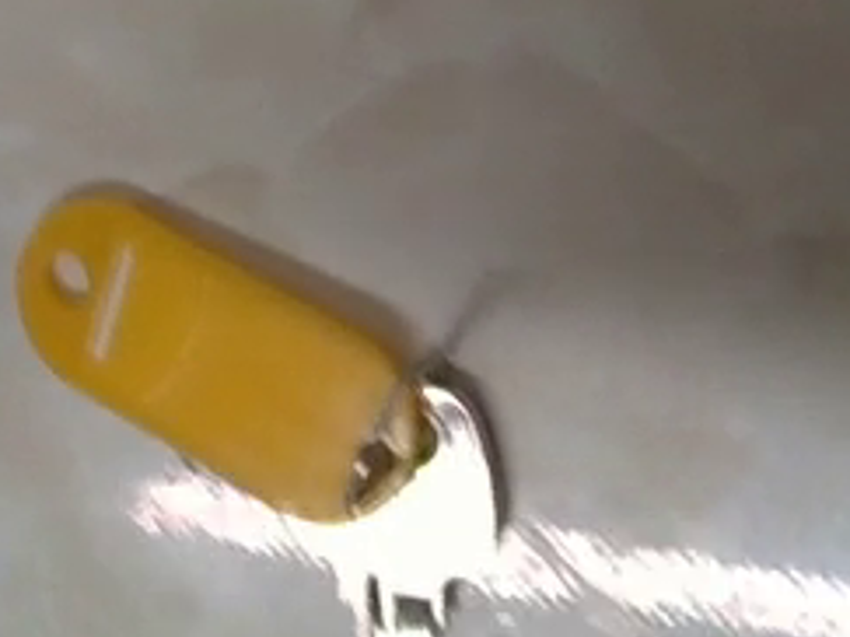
- Report the depth value at the silver key at 404,558. Answer in cm.
- 14.3 centimetres
- Distance of the silver key at 404,558 relative to the yellow-tagged key at 264,386 in cm?
- 2.3 centimetres
- what length is the yellow-tagged key at 264,386
Answer in cm.
- 4.9 centimetres
- How far into the scene is the yellow-tagged key at 264,386, counting from the camera in cm?
- 14.1 centimetres
